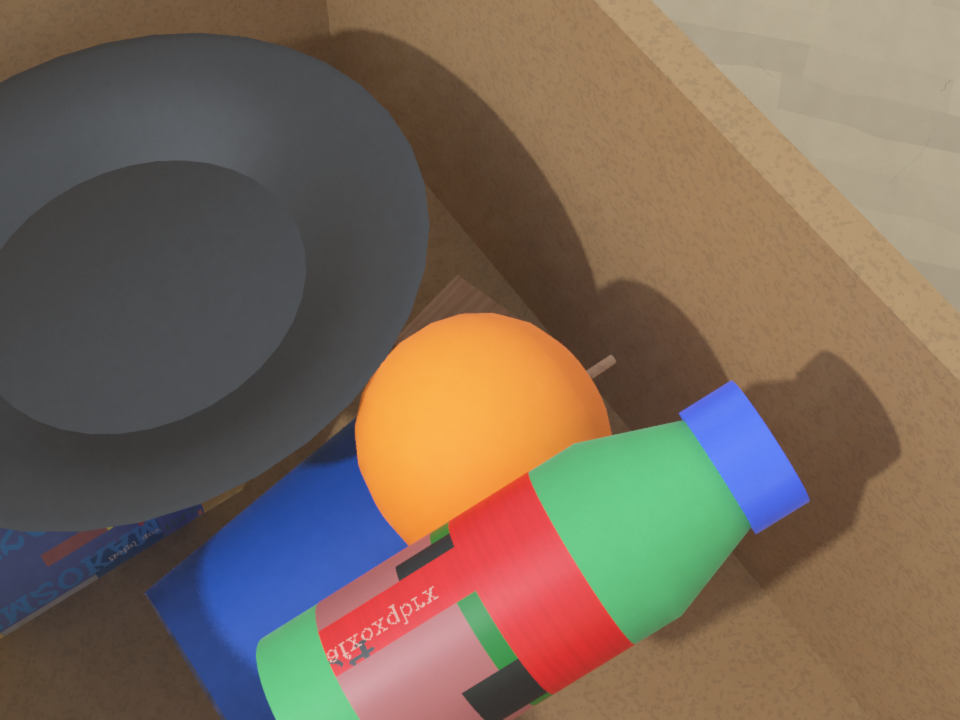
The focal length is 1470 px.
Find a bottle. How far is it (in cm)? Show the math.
Location: (538, 576)
Opposite edges: (478, 503), (584, 674)
Apparent size = √((584 - 478)² + (674 - 503)²) = 201 px
True size ≈ 4.1 cm
Distance from the camera = focal length × true size / apparent size = 1470 × 4.1 / 201 = 30.0 cm
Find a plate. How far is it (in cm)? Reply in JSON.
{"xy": [189, 270], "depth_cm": 39.4}
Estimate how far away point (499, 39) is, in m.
0.413
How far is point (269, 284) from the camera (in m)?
0.388
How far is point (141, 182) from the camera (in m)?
0.414
